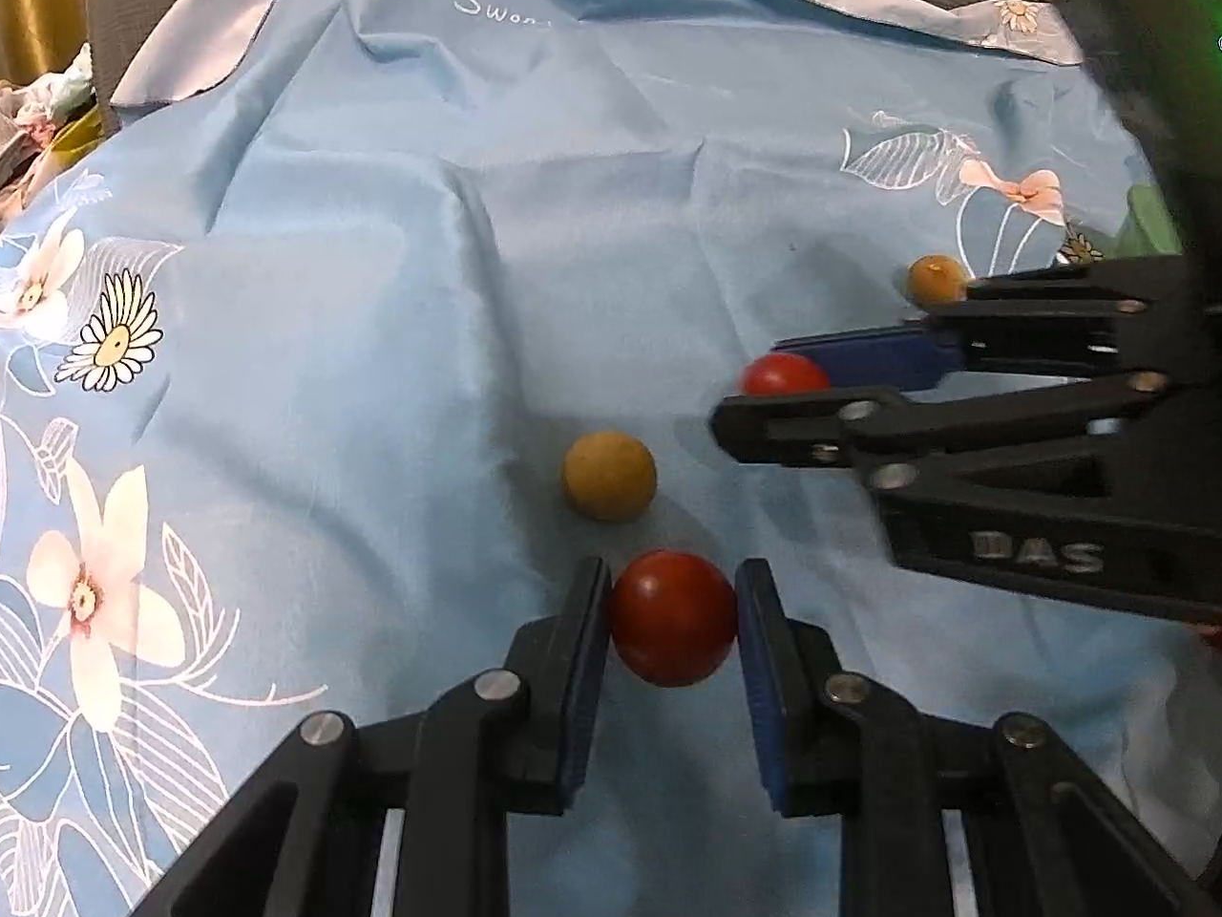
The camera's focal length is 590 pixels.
Of the pair the small yellow-brown ball located at (606,470) and the blue cloth located at (505,189), the one farther out is the blue cloth.
The breadth of the small yellow-brown ball located at (606,470) is about 0.026 m.
